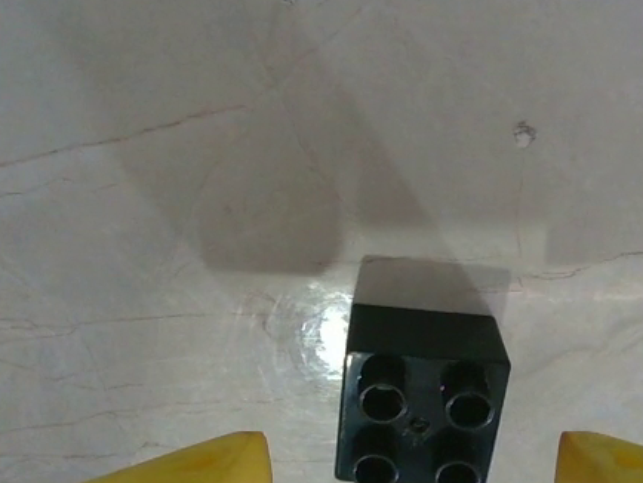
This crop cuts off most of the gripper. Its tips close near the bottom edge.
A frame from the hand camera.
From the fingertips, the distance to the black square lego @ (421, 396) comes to 2.2 cm.
